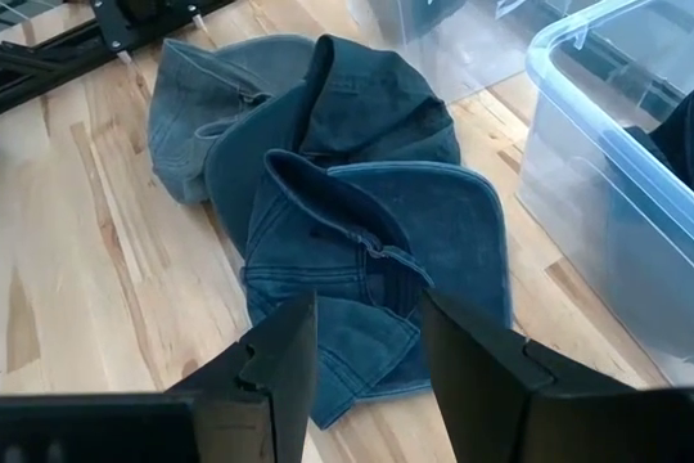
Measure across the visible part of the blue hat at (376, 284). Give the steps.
True size ~ 16.7 cm
Opposite edges: (368, 400), (386, 162)
Size in pixels = sqrt((386 - 368)**2 + (400 - 162)**2) = 239 px
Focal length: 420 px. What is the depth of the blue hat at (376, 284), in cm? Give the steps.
Depth = focal length * true size / size in pixels = 420 * 16.7 / 239 = 29.3 cm
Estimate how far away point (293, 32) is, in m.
0.521
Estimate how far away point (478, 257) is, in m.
0.326
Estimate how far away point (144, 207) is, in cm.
42.8
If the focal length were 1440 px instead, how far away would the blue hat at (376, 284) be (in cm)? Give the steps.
Depth = focal length * true size / size in pixels = 1440 * 16.7 / 239 = 100.6 cm
